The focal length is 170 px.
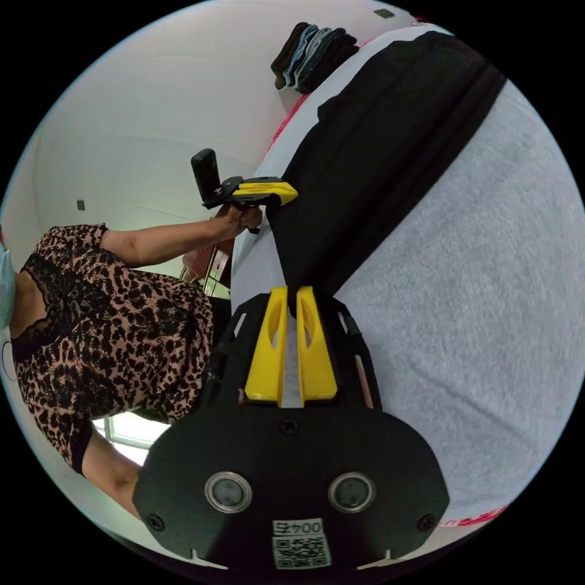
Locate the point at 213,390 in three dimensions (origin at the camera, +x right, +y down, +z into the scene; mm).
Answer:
(-33, 38, 62)

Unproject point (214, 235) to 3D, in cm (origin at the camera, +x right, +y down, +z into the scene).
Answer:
(-19.5, -16.1, 38.5)

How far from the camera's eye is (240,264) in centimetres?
54.0

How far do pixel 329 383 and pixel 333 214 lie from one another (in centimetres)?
16.6

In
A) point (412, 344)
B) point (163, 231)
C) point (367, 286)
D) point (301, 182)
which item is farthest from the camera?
point (163, 231)

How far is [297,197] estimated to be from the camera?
10.09 inches

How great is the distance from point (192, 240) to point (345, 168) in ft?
1.275

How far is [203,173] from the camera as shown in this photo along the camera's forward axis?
26.8 centimetres

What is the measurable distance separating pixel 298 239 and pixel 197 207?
1.451 meters

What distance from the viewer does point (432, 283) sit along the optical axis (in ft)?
0.275

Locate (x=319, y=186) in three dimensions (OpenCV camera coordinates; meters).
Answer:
(0.038, -0.156, 0.204)

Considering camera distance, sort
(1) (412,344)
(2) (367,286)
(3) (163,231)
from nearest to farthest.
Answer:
(1) (412,344) < (2) (367,286) < (3) (163,231)

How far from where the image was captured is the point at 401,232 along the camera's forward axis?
0.106 m

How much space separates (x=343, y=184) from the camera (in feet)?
0.527

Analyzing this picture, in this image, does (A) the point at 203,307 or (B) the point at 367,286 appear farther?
(A) the point at 203,307

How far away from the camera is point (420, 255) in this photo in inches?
3.64

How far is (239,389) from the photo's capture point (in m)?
0.061

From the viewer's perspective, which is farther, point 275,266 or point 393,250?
point 275,266

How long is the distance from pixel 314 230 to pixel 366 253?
83mm

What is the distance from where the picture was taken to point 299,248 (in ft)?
0.698

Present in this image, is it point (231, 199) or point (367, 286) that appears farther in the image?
point (231, 199)

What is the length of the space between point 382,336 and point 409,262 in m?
0.055
